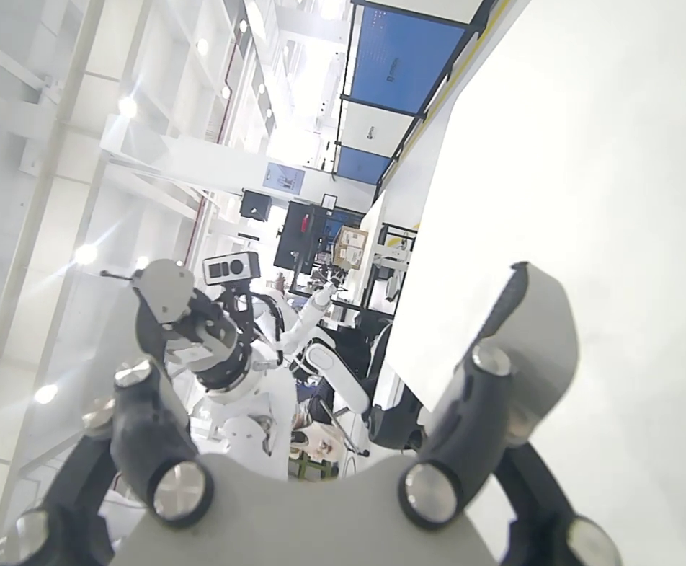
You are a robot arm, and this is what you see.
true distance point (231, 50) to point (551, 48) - 7.56 metres.
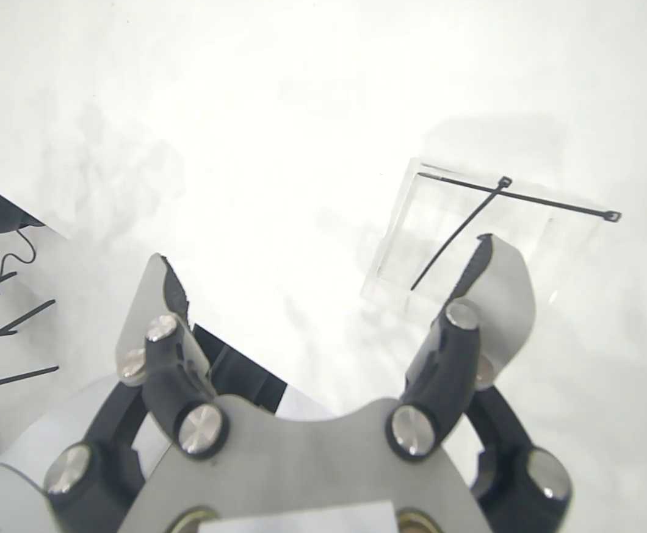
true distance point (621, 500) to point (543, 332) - 0.12 metres.
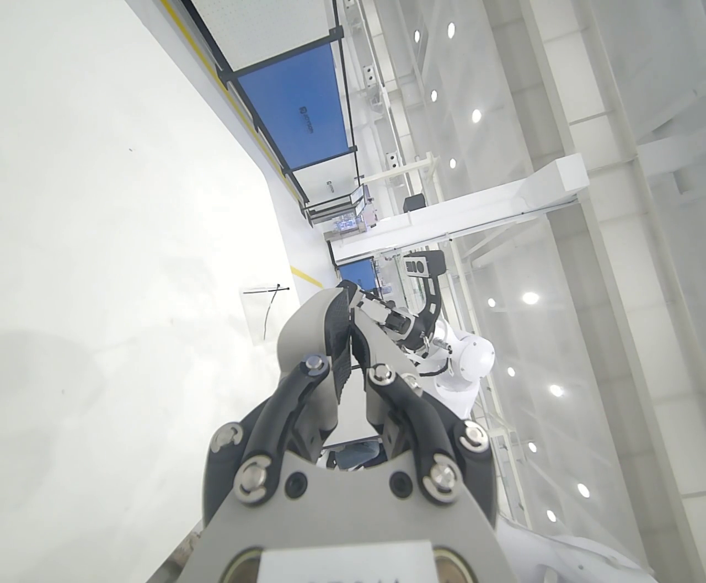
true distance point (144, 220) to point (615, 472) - 4.73 metres.
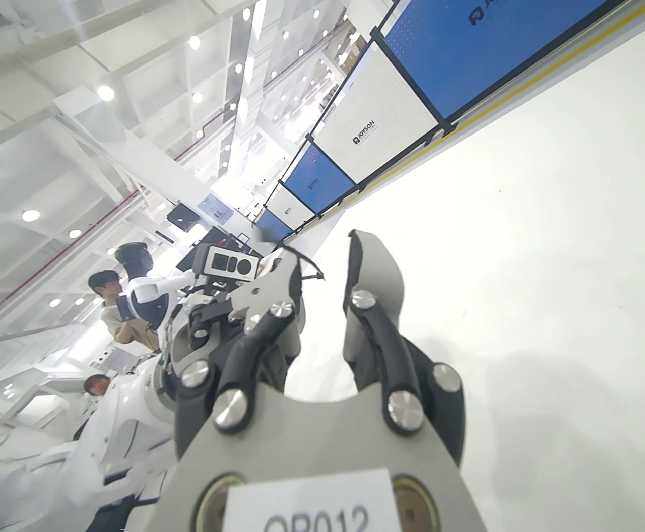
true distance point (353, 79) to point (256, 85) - 5.17 metres.
